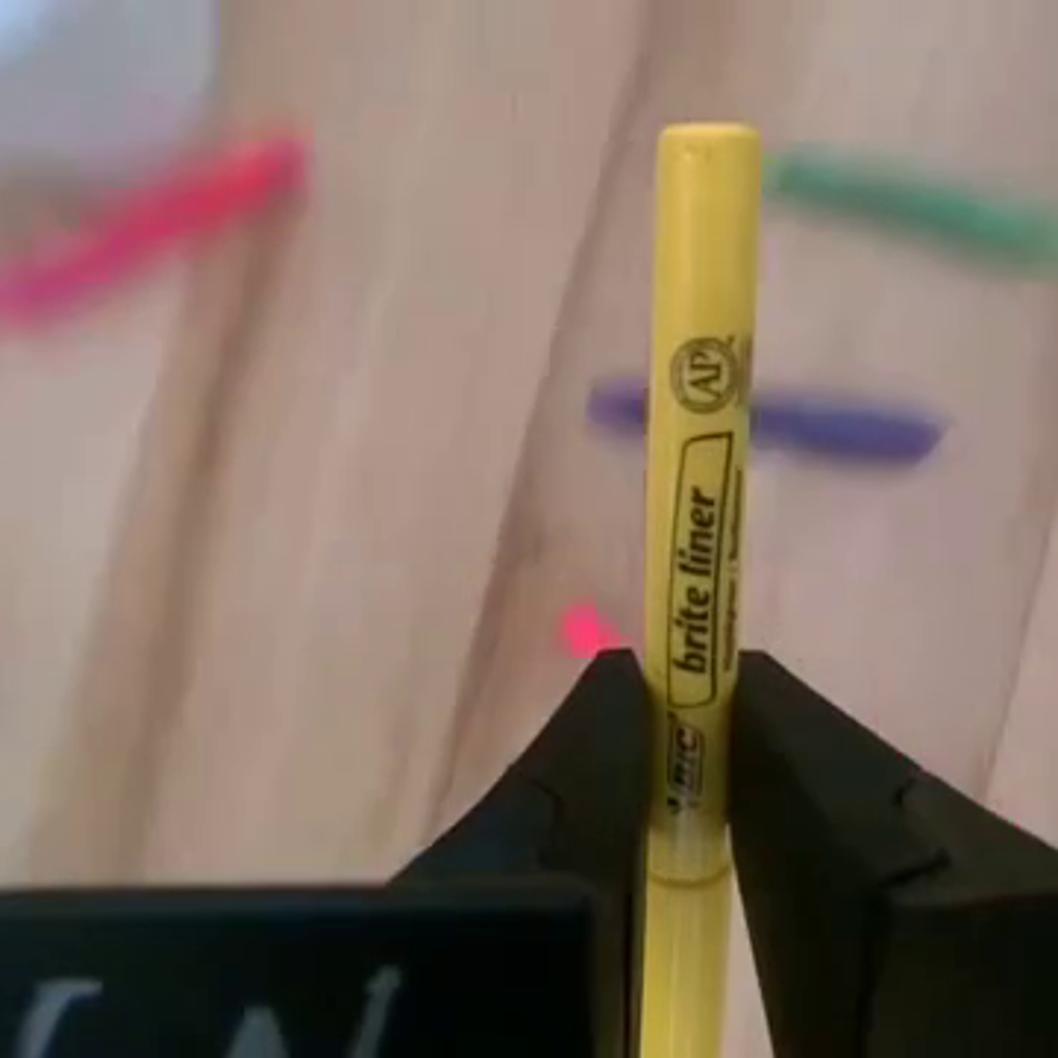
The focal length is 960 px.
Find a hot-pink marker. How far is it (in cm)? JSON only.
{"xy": [168, 216], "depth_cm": 23.4}
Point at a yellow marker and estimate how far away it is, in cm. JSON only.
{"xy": [709, 151], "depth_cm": 7.8}
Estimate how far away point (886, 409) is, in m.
0.25
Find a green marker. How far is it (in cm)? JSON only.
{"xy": [1003, 230], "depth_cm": 25.1}
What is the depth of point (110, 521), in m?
0.24
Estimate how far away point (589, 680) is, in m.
0.10
